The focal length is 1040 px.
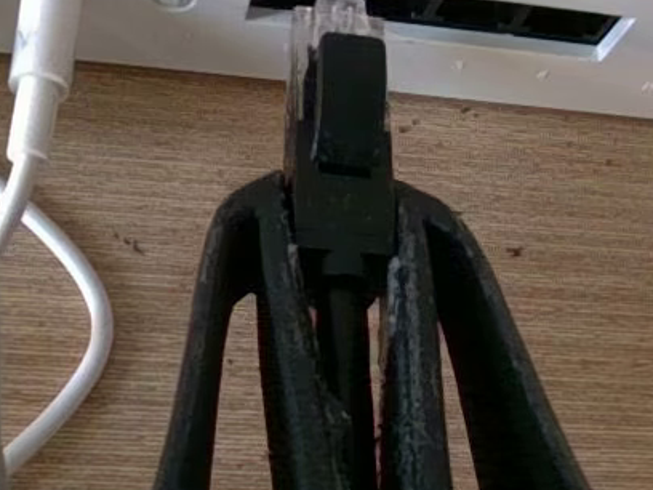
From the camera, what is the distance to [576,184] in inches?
6.63

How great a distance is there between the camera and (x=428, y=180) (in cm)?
16.3

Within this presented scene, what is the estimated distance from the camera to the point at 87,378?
0.449 ft

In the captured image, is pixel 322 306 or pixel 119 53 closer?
pixel 322 306

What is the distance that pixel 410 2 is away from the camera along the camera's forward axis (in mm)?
152

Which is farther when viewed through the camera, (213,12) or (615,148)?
(615,148)

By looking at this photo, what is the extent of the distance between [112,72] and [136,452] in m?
0.06

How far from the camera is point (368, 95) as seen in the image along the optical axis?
0.384 feet

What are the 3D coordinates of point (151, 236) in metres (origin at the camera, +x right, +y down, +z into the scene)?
(-0.026, -0.001, 0.150)

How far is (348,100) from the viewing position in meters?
0.12

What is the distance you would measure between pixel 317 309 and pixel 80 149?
0.06 m

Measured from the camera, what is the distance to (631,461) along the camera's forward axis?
151 millimetres

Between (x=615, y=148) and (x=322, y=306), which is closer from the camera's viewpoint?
(x=322, y=306)

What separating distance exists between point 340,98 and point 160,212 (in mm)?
46

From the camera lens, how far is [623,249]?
0.541 ft

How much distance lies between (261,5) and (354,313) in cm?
6.1

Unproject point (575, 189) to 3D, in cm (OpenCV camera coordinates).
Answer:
(3.9, -0.9, 16.8)

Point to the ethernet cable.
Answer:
[343, 133]
